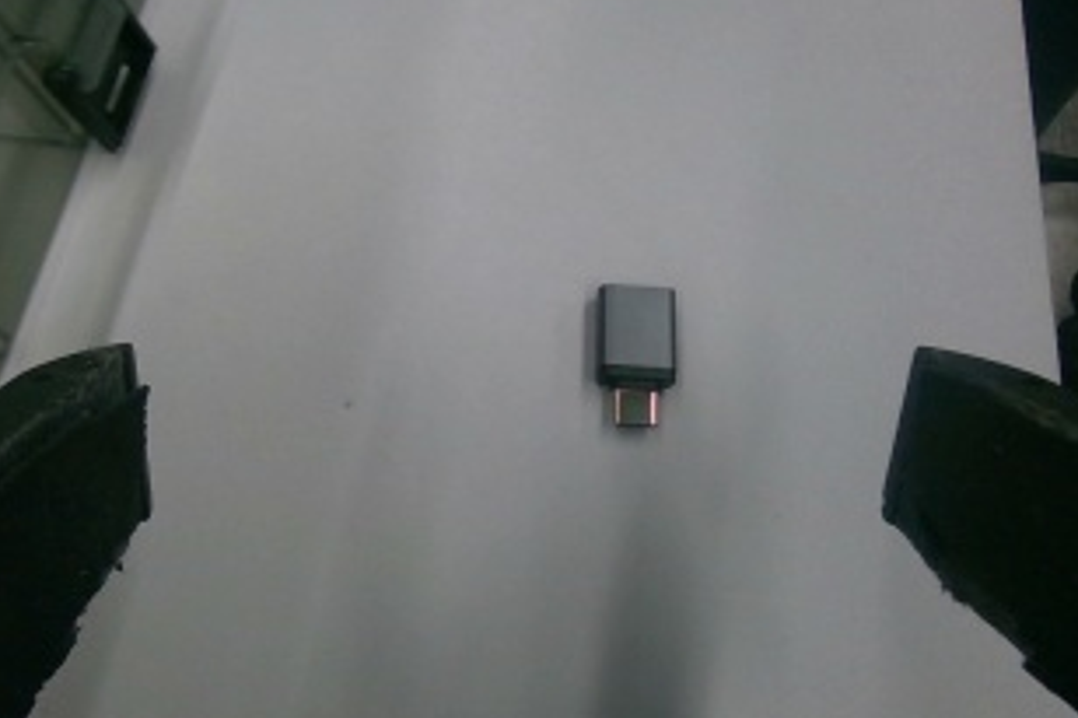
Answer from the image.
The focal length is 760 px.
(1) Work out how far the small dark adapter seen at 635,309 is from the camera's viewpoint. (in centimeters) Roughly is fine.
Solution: Close to 14 centimeters.
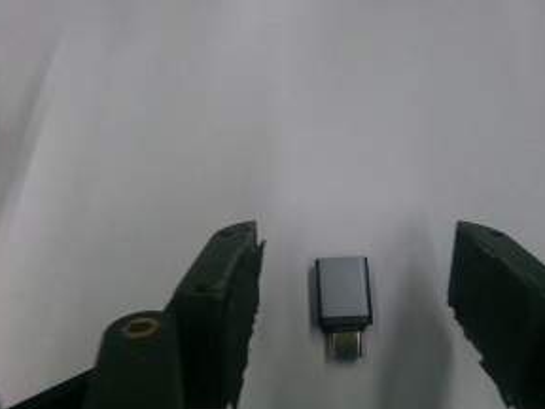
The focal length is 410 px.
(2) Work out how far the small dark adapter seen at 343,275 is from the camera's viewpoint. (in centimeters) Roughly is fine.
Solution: Close to 11 centimeters.
